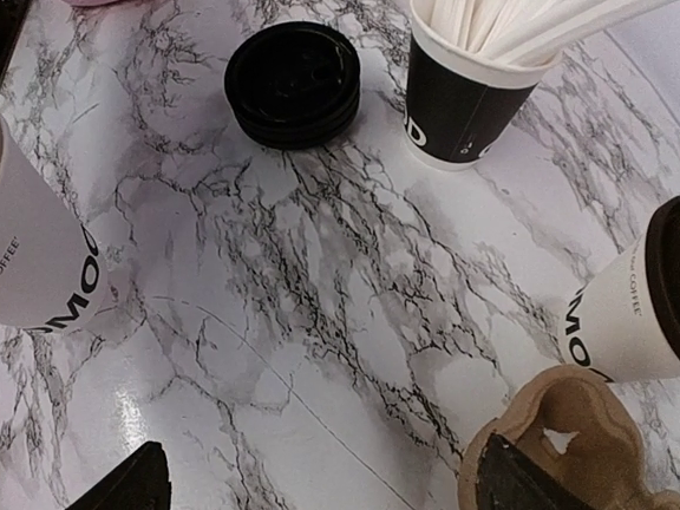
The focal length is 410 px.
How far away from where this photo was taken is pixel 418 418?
0.21 meters

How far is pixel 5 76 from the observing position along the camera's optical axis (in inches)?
12.51

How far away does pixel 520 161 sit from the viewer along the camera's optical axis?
11.29 inches

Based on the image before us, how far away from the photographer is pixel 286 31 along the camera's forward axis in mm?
253

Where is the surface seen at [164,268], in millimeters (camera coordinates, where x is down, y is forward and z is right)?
(8, 239, -110)

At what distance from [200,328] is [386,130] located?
0.19 metres

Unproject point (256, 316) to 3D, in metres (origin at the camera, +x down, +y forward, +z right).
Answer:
(0.036, 0.231, -0.048)

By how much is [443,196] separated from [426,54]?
0.334 ft

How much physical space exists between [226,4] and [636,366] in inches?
17.76

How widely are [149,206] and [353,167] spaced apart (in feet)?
0.47

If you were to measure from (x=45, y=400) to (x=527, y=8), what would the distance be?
0.36 meters

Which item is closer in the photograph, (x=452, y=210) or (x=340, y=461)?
(x=340, y=461)

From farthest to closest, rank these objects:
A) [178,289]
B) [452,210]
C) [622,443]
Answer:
1. [452,210]
2. [178,289]
3. [622,443]

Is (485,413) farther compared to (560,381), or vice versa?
(485,413)

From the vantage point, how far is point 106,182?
0.26 meters

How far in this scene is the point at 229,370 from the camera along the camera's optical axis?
0.22 m

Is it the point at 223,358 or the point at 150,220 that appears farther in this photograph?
the point at 150,220

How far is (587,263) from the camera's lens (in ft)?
0.84

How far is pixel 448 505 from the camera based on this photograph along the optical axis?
19.3 cm

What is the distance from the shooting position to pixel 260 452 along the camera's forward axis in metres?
0.20

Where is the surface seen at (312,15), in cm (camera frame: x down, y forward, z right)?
(-22.9, 34.5, -2.4)

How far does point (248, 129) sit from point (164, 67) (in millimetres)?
135

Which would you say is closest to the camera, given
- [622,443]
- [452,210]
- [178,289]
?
[622,443]
